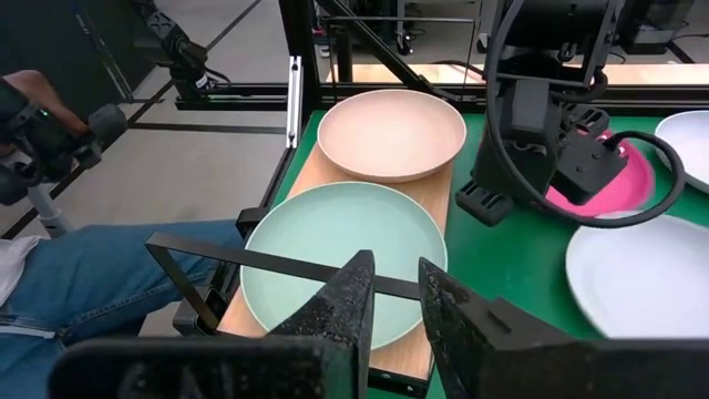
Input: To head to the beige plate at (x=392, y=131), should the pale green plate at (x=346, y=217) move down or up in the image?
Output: Up
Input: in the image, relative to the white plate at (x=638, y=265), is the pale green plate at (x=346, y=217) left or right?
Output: Left
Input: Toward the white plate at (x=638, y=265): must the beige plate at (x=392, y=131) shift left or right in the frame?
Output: Right
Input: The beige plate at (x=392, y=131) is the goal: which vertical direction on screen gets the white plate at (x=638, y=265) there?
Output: Up
